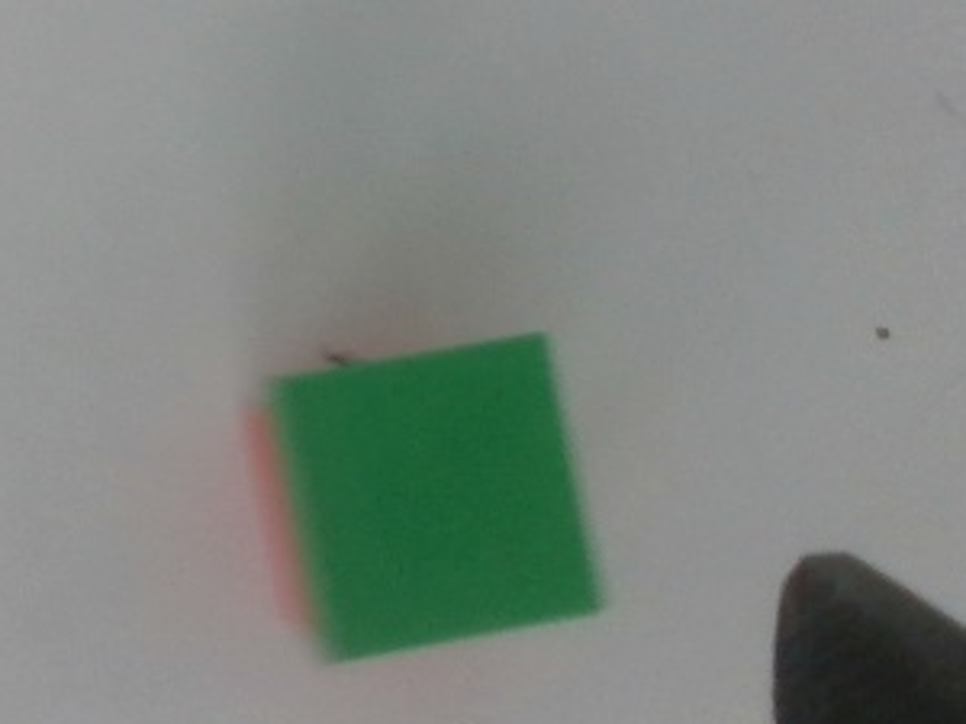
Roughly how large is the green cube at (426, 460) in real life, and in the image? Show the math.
True size ~ 4.5 cm
Opposite edges: (406, 357), (460, 635)
Size in pixels = sqrt((460 - 406)**2 + (635 - 357)**2) = 283 px
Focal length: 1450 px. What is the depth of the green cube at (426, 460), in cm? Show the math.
Distance from the camera = focal length * true size / size in pixels = 1450 * 4.5 / 283 = 23.1 cm
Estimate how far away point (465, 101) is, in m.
0.35
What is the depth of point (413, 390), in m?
0.23
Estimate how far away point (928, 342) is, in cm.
35.3
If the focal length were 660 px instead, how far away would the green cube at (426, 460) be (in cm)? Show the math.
Distance from the camera = focal length * true size / size in pixels = 660 * 4.5 / 283 = 10.5 cm
